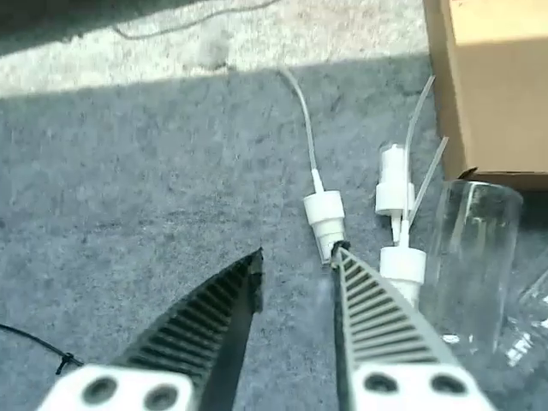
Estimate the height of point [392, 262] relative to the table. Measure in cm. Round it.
approximately 3 centimeters

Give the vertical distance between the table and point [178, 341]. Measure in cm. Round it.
approximately 14 centimeters

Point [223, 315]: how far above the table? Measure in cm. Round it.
approximately 13 centimeters

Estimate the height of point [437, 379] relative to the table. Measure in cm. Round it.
approximately 15 centimeters

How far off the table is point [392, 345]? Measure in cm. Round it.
approximately 14 centimeters

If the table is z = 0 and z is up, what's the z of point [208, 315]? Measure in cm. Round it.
approximately 13 centimeters

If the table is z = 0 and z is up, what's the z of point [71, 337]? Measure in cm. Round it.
approximately 0 centimeters

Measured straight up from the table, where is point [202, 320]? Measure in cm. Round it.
approximately 13 centimeters

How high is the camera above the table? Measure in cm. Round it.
approximately 24 centimeters

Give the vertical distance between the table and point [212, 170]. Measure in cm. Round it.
approximately 0 centimeters

